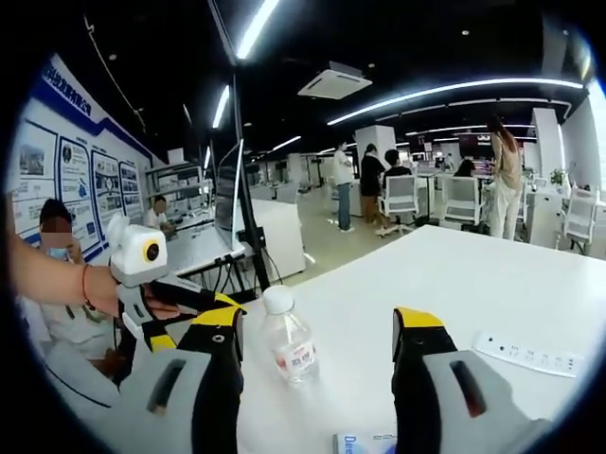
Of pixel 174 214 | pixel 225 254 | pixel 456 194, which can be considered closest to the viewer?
pixel 225 254

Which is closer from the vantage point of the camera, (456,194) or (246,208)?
(246,208)

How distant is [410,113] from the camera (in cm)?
477.3

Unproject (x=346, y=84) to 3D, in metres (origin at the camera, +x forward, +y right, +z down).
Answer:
(2.746, 0.537, -2.268)

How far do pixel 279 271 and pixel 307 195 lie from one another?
3.485 meters

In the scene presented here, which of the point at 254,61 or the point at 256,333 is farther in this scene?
the point at 254,61

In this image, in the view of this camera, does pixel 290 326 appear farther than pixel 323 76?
No

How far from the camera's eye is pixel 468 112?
3652 millimetres

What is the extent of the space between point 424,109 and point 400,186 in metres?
3.483

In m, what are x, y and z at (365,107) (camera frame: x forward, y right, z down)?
(4.128, 1.225, -2.709)

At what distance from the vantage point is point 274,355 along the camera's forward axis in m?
0.197

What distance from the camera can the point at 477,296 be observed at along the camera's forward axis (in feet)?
1.045

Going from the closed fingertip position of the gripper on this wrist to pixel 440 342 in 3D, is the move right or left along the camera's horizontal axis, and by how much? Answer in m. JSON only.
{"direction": "right", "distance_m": 0.038}

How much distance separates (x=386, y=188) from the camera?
255.7 cm

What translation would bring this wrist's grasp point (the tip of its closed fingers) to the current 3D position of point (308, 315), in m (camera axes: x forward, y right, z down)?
(0.273, -0.024, 0.152)

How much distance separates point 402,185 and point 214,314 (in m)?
2.818

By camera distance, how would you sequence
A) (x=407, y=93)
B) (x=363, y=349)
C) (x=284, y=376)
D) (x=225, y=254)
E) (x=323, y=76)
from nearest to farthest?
(x=284, y=376)
(x=363, y=349)
(x=225, y=254)
(x=323, y=76)
(x=407, y=93)

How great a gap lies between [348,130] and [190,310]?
20.209ft

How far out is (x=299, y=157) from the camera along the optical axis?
17.172ft

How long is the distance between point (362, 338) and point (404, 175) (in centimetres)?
261.6

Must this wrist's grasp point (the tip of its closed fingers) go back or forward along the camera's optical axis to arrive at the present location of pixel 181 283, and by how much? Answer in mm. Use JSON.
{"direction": "forward", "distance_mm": 87}

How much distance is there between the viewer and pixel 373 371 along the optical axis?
0.760 feet

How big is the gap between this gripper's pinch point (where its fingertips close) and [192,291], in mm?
193

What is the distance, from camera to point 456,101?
3.349m

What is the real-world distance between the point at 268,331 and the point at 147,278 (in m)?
0.160

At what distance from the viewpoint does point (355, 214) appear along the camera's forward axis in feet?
13.999

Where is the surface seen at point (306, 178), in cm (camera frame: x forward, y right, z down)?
(534.2, -20.4, -114.0)
